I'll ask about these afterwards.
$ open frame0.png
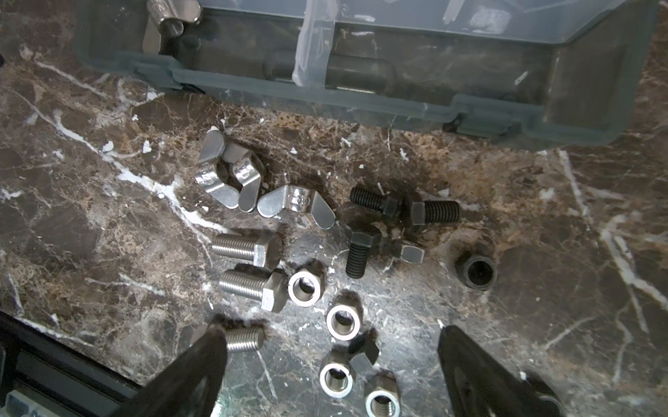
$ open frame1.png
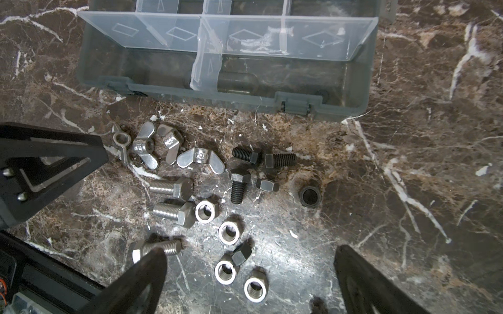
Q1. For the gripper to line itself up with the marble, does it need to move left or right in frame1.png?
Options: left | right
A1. right

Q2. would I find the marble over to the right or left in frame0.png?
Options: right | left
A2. left

